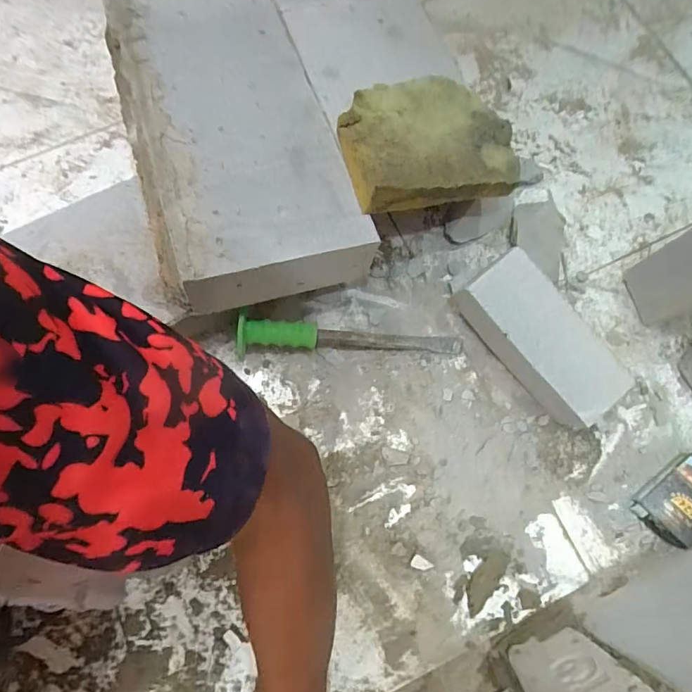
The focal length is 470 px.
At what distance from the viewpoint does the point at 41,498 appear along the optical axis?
0.164 metres

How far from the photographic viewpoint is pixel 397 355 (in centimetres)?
59.5

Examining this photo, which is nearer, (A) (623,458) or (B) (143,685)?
(B) (143,685)

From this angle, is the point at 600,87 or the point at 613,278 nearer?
the point at 613,278

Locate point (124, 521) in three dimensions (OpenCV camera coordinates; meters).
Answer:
(-0.087, 0.069, 0.183)

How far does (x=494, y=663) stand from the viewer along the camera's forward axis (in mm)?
519

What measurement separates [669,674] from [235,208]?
548 mm

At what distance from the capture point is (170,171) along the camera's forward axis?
46.3 centimetres

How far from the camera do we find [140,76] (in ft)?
1.632

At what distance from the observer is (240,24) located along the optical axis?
0.576 metres

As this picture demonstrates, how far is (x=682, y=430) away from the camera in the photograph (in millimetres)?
575

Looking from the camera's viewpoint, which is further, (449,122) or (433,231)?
(433,231)

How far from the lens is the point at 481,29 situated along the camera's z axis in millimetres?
703

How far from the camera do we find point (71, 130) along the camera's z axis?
66.9 centimetres

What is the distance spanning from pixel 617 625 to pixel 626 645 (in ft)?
0.107

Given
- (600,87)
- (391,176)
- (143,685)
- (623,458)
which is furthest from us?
(600,87)

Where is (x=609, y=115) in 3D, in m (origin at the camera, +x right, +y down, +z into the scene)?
(0.380, -0.334, 0.676)

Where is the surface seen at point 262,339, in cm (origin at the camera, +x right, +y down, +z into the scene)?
(-10.1, -0.8, 56.2)

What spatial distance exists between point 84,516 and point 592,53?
2.841 ft

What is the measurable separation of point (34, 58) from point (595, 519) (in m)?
1.007

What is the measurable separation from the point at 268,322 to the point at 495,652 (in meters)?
0.446

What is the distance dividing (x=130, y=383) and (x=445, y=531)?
18.21 inches

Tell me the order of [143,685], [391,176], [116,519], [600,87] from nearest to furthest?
[116,519]
[391,176]
[143,685]
[600,87]
